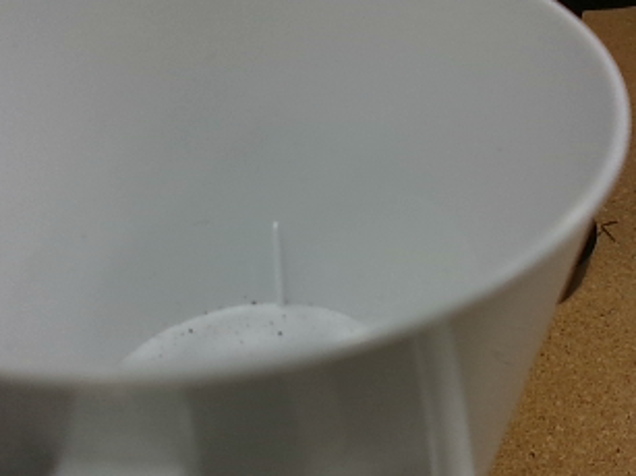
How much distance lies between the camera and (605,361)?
37.4 centimetres

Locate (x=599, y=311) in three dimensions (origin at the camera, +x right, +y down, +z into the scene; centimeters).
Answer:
(17.9, 4.7, 40.1)

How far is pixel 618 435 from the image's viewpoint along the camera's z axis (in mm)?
338

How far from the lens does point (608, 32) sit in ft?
2.265

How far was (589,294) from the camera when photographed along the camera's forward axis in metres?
0.411

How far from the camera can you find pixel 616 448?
33.2 cm

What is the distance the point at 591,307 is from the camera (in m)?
0.404

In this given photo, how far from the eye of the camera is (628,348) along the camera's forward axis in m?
0.379

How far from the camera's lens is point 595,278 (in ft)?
1.386

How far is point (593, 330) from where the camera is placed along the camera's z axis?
15.37 inches

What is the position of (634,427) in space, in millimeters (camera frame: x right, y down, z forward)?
(171, 102, 341)

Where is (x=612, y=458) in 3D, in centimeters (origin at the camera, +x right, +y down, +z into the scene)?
(15.2, 11.4, 32.9)
